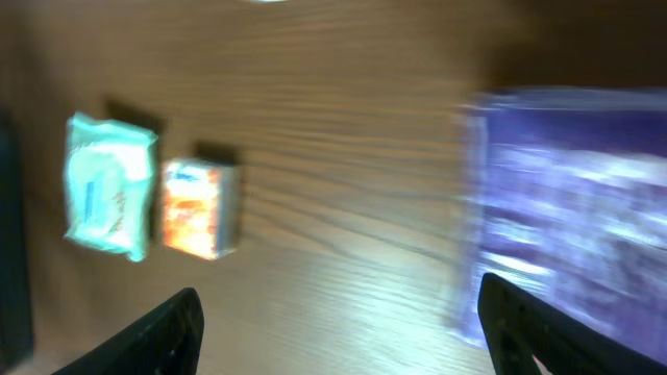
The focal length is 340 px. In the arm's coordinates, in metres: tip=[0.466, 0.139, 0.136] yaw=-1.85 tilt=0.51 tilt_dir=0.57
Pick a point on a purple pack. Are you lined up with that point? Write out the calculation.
Purple pack: pixel (568, 147)
Where the gripper would land: (414, 218)
Offset right in the picture ≈ 0.083 m
Offset up in the picture ≈ 0.047 m
Picture right, in the arm's axes = (cos(yaw), sin(yaw)) = (cos(-1.85), sin(-1.85)) = (-0.276, -0.961)
Picture up, in the arm's axes = (-sin(yaw), cos(yaw)) = (0.961, -0.276)
Move = offset right × picture right + offset up × picture up = 0.083 × (-0.276, -0.961) + 0.047 × (0.961, -0.276) = (0.022, -0.093) m
Goal = tip + move = (0.466, 0.139) + (0.022, -0.093) = (0.488, 0.046) m
Distance to move = √(0.022² + (-0.093)²) = 0.096 m
Lined up (within 0.02 m)? 0.096 ≥ 0.02, so no
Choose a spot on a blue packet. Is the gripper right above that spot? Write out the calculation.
Blue packet: pixel (109, 168)
Where the gripper would land: (414, 218)
Offset right in the picture ≈ -0.256 m
Offset up in the picture ≈ 0.030 m
Picture right, in the arm's axes = (cos(yaw), sin(yaw)) = (cos(-1.85), sin(-1.85)) = (-0.276, -0.961)
Picture up, in the arm's axes = (-sin(yaw), cos(yaw)) = (0.961, -0.276)
Move = offset right × picture right + offset up × picture up = -0.256 × (-0.276, -0.961) + 0.030 × (0.961, -0.276) = (0.099, 0.238) m
Goal = tip + move = (0.466, 0.139) + (0.099, 0.238) = (0.565, 0.377) m
Distance to move = √(0.099² + 0.238²) = 0.258 m
Lined up (within 0.02 m)? 0.258 ≥ 0.02, so no
